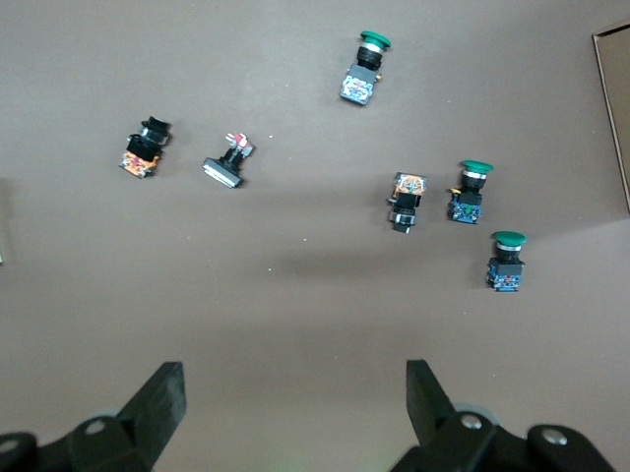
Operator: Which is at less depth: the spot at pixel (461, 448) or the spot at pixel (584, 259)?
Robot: spot at pixel (461, 448)
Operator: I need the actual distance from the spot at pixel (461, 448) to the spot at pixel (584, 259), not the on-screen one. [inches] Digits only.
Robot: 21.8
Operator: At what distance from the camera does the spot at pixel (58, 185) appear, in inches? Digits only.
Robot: 20.4
